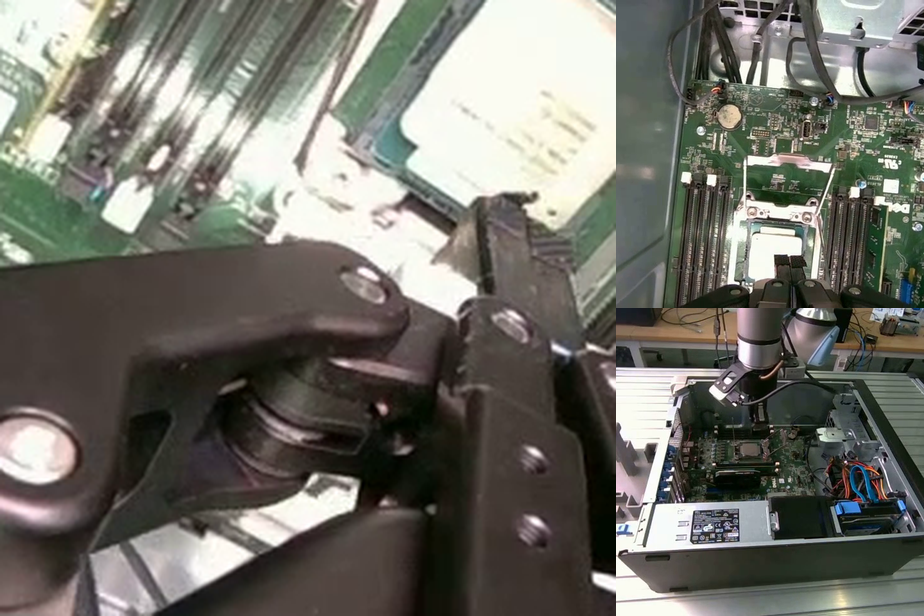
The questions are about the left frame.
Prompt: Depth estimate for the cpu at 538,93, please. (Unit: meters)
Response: 0.195 m or so.

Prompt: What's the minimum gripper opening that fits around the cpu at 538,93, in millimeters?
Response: I'd put it at 42 mm.

